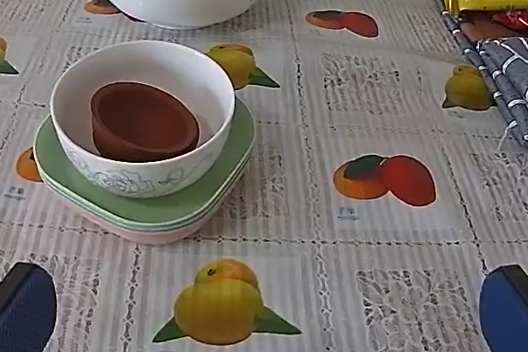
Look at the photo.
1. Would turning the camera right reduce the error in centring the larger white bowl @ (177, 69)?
No.
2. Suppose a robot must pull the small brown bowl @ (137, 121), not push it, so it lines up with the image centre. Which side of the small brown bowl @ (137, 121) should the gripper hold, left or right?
Right.
